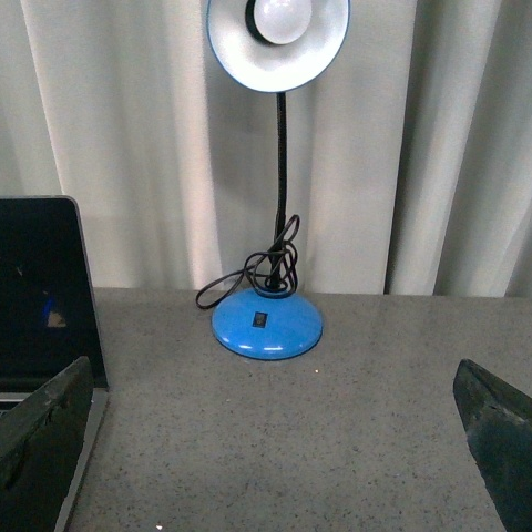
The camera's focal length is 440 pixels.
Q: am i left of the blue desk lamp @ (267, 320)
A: Yes.
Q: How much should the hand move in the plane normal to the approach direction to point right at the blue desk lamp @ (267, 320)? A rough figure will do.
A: Right: 4 cm, down: 24 cm.
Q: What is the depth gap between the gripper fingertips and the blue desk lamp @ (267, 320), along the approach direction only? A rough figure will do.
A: Around 35 cm.
